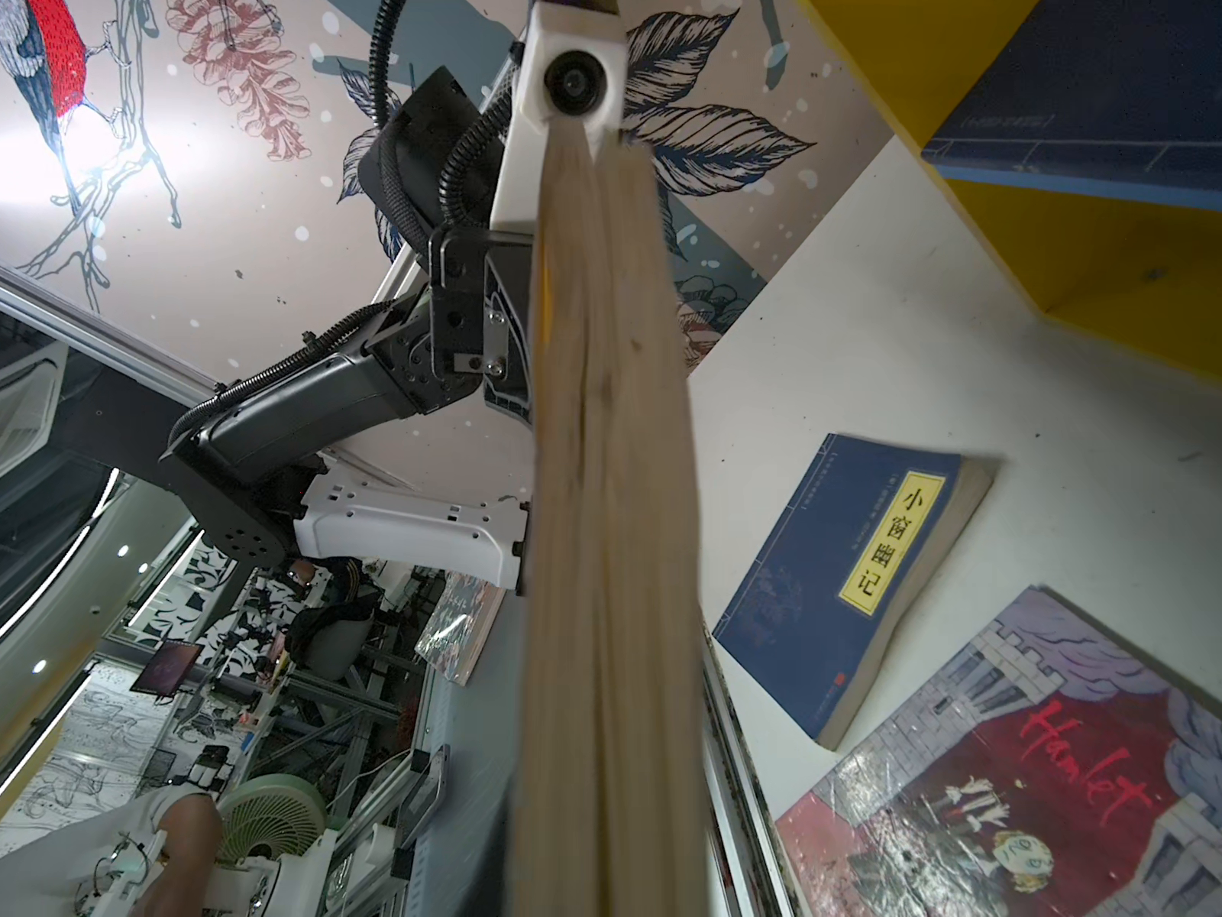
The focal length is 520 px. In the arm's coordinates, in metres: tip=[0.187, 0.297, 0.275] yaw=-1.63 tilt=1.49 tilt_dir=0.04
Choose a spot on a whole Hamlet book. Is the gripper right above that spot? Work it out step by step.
Whole Hamlet book: at (1052, 788)
Where the gripper would land: below the image
Gap right in the image ~ 0.020 m
Gap up in the image ~ 0.056 m
Image right, in the arm's axes = (cos(yaw), sin(yaw)) = (cos(-1.63), sin(-1.63)) = (-0.059, -0.998)
Image up, in the arm's axes = (-sin(yaw), cos(yaw)) = (0.998, -0.059)
Move = gap right * image right + gap up * image up = 0.020 * (-0.059, -0.998) + 0.056 * (0.998, -0.059) = (0.055, -0.023) m
New position = tip + move = (0.187, 0.297) + (0.055, -0.023) = (0.242, 0.274) m
Distance to move = sqrt(0.055**2 + (-0.023)**2) = 0.060 m
Lined up (within 0.02 m)? 0.060 >= 0.02, so no
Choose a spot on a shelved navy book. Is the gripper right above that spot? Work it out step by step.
Shelved navy book: at (879, 510)
Where the gripper would land: below the image
Gap right in the image ~ 0.029 m
Gap up in the image ~ 0.215 m
Image right, in the arm's axes = (cos(yaw), sin(yaw)) = (cos(-1.63), sin(-1.63)) = (-0.059, -0.998)
Image up, in the arm's axes = (-sin(yaw), cos(yaw)) = (0.998, -0.059)
Move = gap right * image right + gap up * image up = 0.029 * (-0.059, -0.998) + 0.215 * (0.998, -0.059) = (0.213, -0.042) m
New position = tip + move = (0.187, 0.297) + (0.213, -0.042) = (0.400, 0.255) m
Distance to move = sqrt(0.213**2 + (-0.042)**2) = 0.217 m
Lined up (within 0.02 m)? 0.217 >= 0.02, so no
